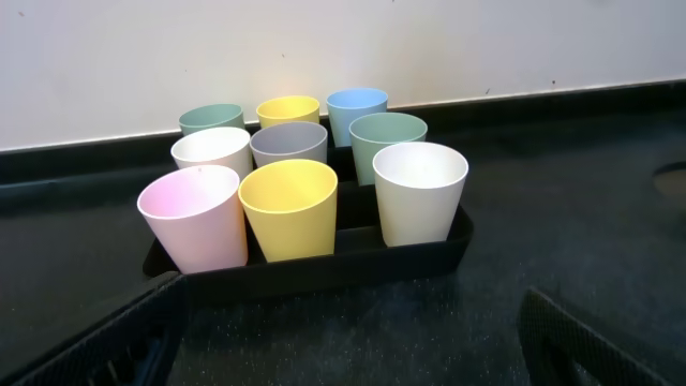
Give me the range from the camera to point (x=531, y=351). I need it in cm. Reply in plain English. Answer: Estimated at 9.0 cm.
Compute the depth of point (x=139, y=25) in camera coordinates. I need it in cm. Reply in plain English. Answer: 41.1 cm or so.
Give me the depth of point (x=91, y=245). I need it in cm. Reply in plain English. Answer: That's 36.5 cm.
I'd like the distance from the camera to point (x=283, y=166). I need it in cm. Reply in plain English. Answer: 29.5 cm.
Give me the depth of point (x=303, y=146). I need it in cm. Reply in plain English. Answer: Maybe 37.7 cm.
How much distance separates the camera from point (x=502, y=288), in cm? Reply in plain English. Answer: 28.1 cm.
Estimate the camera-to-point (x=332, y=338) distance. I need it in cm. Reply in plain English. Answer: 25.3 cm from the camera.
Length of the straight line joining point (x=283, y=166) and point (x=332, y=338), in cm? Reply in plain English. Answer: approx 14.1 cm
